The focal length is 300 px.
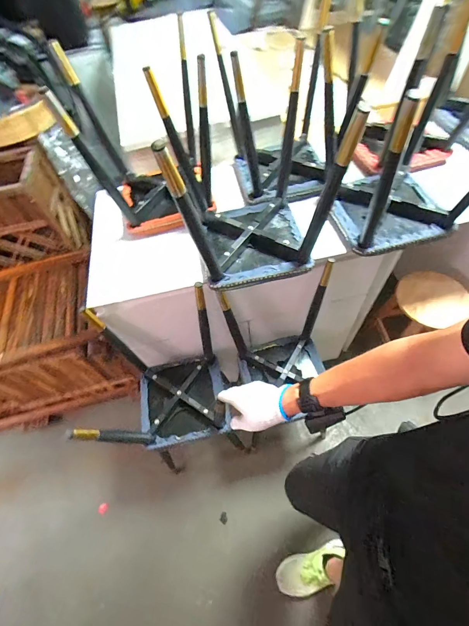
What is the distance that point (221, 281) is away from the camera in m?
0.814

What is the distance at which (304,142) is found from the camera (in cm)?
106.8

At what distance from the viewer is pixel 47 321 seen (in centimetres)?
120.5

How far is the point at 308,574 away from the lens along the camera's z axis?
105.6 centimetres

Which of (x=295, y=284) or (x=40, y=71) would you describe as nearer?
(x=295, y=284)

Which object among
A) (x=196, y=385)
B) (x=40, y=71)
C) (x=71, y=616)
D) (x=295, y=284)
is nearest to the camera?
(x=295, y=284)

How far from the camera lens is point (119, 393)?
153.4 centimetres

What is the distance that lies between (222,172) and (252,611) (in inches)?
65.58

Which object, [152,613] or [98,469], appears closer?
[152,613]

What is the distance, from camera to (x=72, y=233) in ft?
4.700

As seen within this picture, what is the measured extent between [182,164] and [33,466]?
1463mm

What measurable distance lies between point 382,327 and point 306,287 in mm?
765

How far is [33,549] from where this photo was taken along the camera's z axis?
130.1 centimetres

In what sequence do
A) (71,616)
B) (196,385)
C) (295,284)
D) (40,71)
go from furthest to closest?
(40,71)
(71,616)
(196,385)
(295,284)

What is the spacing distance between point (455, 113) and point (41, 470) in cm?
211.5

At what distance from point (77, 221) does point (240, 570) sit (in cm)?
169.9

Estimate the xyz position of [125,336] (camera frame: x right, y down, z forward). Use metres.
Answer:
(-0.368, 0.078, 1.021)

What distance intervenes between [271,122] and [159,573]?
173.7 centimetres

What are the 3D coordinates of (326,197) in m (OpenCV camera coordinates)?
(0.191, -0.239, 0.622)

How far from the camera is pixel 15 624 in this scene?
3.887ft

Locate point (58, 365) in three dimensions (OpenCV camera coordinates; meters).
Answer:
(-0.722, 0.214, 1.239)

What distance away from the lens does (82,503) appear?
1.356 m

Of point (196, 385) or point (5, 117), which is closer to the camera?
point (196, 385)
